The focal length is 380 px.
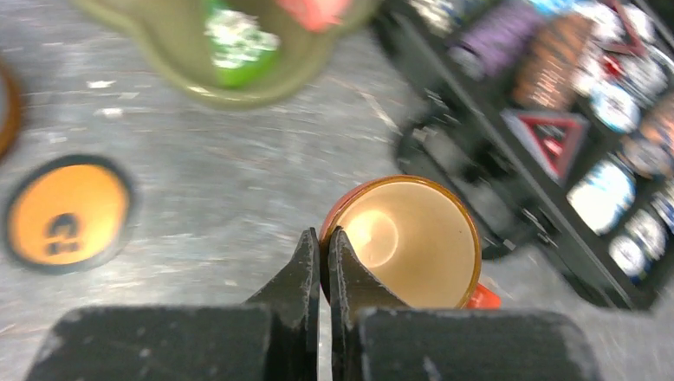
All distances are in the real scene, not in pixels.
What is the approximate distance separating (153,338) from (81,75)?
0.32m

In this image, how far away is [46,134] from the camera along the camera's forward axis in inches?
10.56

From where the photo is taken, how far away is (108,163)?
0.27 m

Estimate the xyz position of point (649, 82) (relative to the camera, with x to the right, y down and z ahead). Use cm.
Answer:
(27.7, -9.5, 33.5)

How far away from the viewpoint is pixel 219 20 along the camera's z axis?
0.898 ft

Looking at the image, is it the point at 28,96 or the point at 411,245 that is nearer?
the point at 411,245

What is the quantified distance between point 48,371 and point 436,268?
0.455ft

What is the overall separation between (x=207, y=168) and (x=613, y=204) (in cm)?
33.0

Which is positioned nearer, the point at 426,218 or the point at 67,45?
the point at 426,218

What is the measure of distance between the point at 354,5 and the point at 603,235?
0.28 m

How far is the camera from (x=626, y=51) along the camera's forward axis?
33.2 cm

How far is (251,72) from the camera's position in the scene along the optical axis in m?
0.29

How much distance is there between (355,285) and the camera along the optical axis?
0.09 metres

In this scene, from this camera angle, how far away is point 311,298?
0.08 metres

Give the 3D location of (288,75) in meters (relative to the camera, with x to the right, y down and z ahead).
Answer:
(-0.040, -0.093, 0.305)

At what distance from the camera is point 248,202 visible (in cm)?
29.1

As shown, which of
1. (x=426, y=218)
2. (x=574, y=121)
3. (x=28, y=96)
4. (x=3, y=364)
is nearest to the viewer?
(x=426, y=218)

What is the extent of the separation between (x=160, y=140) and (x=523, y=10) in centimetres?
30.4

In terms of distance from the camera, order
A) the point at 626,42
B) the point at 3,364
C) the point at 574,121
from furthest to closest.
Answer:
the point at 626,42 > the point at 574,121 > the point at 3,364

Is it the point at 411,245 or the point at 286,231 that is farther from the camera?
the point at 286,231

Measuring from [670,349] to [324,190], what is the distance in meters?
0.36

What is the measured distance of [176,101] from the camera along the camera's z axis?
29.3 centimetres

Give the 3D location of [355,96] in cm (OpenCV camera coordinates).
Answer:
(1.6, -8.2, 32.8)
